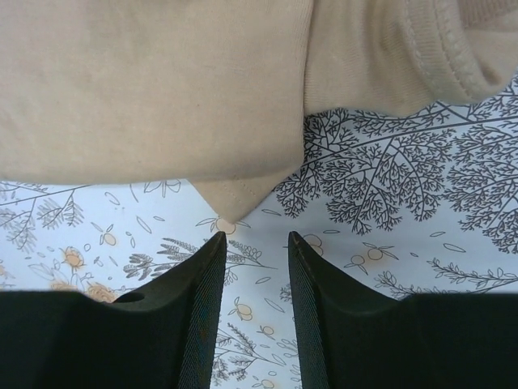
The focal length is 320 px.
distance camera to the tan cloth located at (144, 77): 127 mm
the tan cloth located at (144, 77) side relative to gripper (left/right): left
